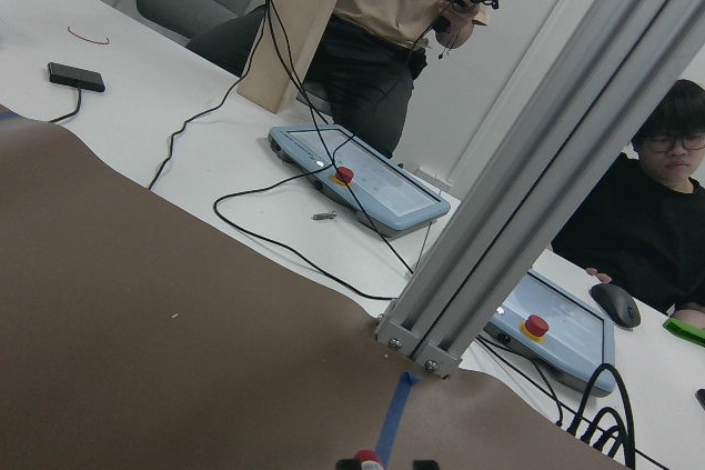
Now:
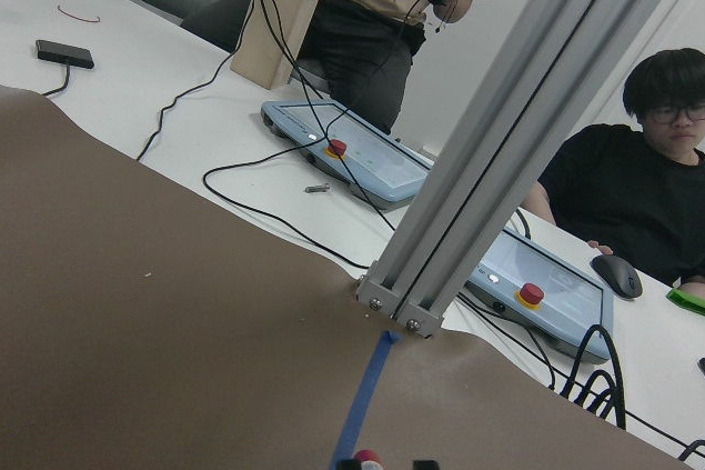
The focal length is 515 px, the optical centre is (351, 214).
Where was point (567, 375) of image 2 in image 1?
[575, 410]
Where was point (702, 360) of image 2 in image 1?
[699, 391]
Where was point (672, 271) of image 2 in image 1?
[667, 298]
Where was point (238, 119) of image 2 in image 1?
[246, 144]
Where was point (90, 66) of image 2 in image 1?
[101, 89]
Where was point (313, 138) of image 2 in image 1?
[321, 165]
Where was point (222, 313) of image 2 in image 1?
[248, 355]
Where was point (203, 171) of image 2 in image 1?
[214, 198]
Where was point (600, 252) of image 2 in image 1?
[598, 280]
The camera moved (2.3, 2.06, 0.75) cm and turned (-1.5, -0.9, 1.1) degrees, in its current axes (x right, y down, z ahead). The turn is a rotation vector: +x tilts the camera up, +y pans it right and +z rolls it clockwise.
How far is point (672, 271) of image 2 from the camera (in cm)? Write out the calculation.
In image 1: (667, 298)
Lens distortion: small
Without the rotation = (667, 298) rotated by (1.5, 0.9, -1.1) degrees = (678, 279)
Shift in y = 279 − 271 = 8 px, too small to triangulate
Depth ≈ 130.8 cm
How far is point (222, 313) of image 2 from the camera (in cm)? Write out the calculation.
In image 1: (248, 355)
Lens distortion: small
Without the rotation = (248, 355) rotated by (1.5, 0.9, -1.1) degrees = (260, 342)
Shift in x = 260 − 222 = 38 px
Pixels from centre = 260 − 351 = -91 px
Depth = (focal length × move right − pixels from centre × move ahead) ÷ shift = (515 × 2.3 − (-91) × 0.75) ÷ 38 = (1184.5 − (-68.25)) ÷ 38 = 1252.75 ÷ 38 = 33.0 cm
